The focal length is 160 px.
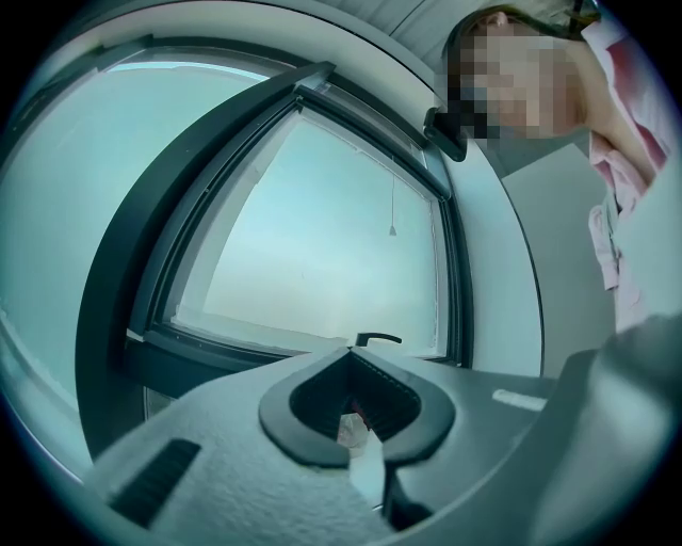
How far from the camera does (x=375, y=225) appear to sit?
505 millimetres

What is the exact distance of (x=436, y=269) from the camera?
0.632 meters

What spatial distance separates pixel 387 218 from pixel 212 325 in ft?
1.897

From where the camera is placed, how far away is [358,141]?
0.529 m

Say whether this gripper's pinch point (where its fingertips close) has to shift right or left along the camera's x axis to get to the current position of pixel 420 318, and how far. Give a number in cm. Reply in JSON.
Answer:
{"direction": "right", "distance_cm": 25.7}

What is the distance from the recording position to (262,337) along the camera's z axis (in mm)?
281

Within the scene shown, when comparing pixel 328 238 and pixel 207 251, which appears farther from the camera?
pixel 328 238

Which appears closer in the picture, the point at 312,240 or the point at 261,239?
the point at 261,239

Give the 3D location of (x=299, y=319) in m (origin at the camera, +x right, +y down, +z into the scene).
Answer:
(-0.093, 0.102, 0.325)

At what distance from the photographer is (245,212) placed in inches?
12.42

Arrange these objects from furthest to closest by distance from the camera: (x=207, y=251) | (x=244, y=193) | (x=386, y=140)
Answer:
1. (x=386, y=140)
2. (x=244, y=193)
3. (x=207, y=251)

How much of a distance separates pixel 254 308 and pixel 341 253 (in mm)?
244

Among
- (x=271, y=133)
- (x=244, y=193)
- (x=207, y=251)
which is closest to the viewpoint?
(x=207, y=251)

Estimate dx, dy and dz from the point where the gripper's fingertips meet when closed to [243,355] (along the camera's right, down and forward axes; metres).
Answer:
(-0.171, 0.084, 0.109)

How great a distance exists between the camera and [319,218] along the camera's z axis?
1.335 feet

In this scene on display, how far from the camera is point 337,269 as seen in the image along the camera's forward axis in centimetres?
39.9

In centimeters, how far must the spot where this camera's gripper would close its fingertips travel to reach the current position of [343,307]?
27.4

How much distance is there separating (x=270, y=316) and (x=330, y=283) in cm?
15.5

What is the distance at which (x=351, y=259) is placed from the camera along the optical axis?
42.6 cm

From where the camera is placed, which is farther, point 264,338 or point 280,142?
point 280,142

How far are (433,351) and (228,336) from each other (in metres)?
0.625

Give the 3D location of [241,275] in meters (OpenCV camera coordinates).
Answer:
(-0.203, 0.009, 0.288)

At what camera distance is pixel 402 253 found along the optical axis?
1.775ft

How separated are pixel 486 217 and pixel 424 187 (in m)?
0.321

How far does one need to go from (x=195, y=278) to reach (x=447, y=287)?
0.769 meters

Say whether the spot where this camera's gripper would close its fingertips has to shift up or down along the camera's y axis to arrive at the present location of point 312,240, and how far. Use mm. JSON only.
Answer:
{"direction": "up", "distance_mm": 128}

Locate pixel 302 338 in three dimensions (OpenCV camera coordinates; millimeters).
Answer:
(-88, 142, 317)
